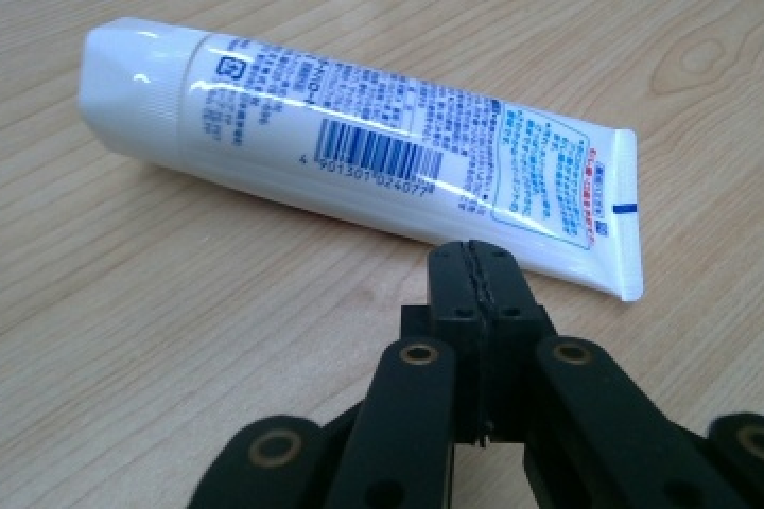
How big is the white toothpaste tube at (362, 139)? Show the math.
Real span ≈ 15.4 cm
Edge pixels: (83, 60), (638, 218)
Span in the image = √((638 − 83)² + (218 − 60)²) = 577 px
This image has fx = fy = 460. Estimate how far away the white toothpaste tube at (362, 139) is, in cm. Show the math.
Distance from the camera = focal length × real span / span in the image = 460 × 15.4 / 577 = 12.3 cm
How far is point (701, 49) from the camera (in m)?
0.183
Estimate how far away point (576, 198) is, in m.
0.135
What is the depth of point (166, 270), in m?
0.130
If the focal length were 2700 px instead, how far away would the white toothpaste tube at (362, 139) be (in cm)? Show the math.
Distance from the camera = focal length × real span / span in the image = 2700 × 15.4 / 577 = 72.1 cm
